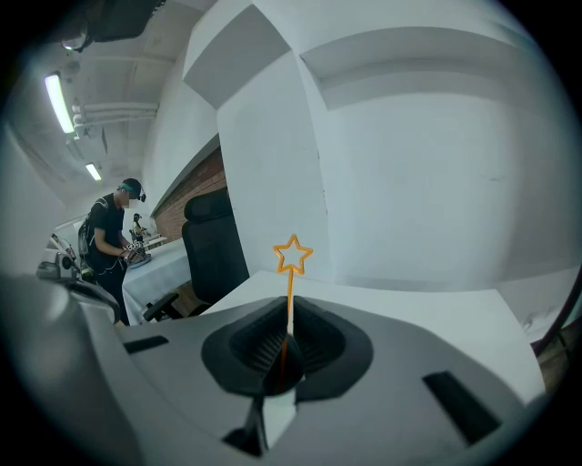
What's the camera depth reading for the point at (247, 244)? Roughly is fine. Don't use digits.
Five hundred sixty-three millimetres.
Where along the depth axis is the star stick @ (291, 258), counting from the camera? Roughly is fine. Don't use digits.
Four hundred fifty millimetres.
Which object has the greater depth, the point at (243, 227) or the point at (287, 262)?
The point at (243, 227).
distance camera the point at (269, 126)
Roughly is fine. Don't use digits.
Three hundred forty-eight millimetres.
At what distance from the camera does the point at (171, 286) appear? Roughly is fine. Don't use digits.
Seven hundred ninety-four millimetres.
In this picture, how far from the camera is the point at (354, 145)? Roughly is fine. Don't use digits.
Three hundred ninety-eight millimetres.
